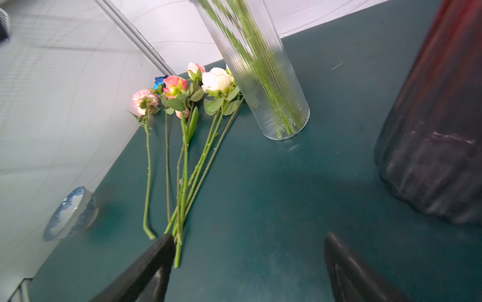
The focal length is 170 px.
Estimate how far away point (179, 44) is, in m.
0.647
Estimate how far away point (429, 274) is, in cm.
13.8
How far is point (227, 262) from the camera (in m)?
0.222
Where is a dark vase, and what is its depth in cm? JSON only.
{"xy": [429, 144], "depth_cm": 11.7}
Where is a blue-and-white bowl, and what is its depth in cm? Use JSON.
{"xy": [76, 213], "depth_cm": 38.4}
